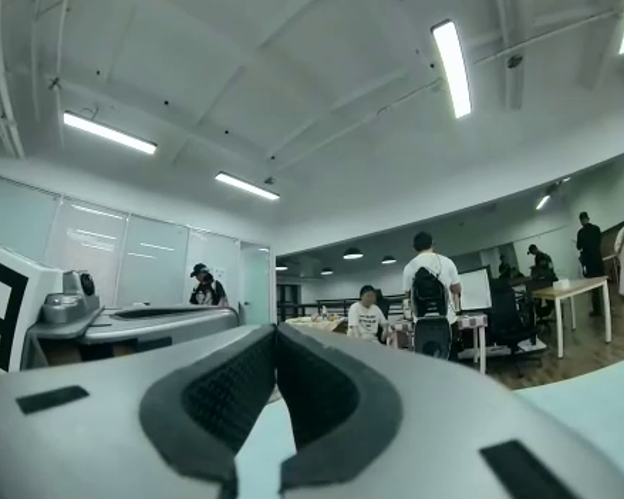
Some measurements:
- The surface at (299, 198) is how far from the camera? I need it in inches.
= 188.6
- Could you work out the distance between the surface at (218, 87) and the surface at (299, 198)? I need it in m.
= 2.943
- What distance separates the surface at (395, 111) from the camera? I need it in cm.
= 287.1
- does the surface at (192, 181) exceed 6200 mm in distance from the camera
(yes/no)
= no
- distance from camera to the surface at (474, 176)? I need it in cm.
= 278.5
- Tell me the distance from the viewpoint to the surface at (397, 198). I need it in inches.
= 137.5
